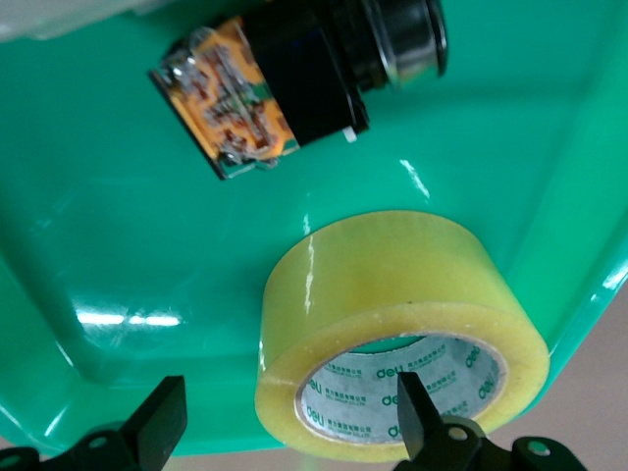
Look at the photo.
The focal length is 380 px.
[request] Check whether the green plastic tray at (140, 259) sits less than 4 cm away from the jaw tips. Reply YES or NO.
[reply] NO
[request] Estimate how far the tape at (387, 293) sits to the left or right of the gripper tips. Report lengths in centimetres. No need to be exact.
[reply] 3 right
